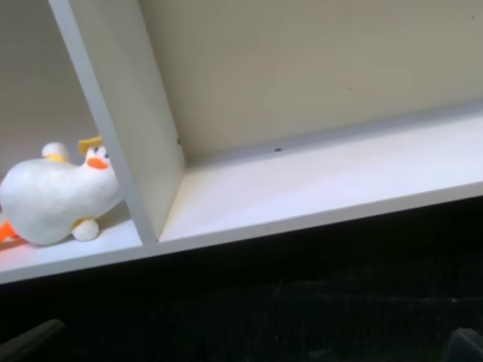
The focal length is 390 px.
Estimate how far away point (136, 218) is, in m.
0.311
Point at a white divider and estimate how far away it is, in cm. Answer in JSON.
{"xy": [99, 17], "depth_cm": 28.8}
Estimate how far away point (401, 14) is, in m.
0.426
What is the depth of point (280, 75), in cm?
44.8
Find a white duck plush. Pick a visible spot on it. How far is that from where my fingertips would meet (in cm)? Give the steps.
Where the fingertips would meet: pixel (259, 330), depth ≈ 9.9 cm
White duck plush: pixel (57, 195), depth ≈ 33.3 cm
Forward = object depth − fingertip depth = 33.3 − 9.9 = 23.4 cm
Right of the fingertips ≈ -17.1 cm
Down from the fingertips ≈ -4.3 cm
Total distance = √(forward² + right² + down²) = √(23.4² + (-17.1)² + (-4.3)²) = 29.3 cm
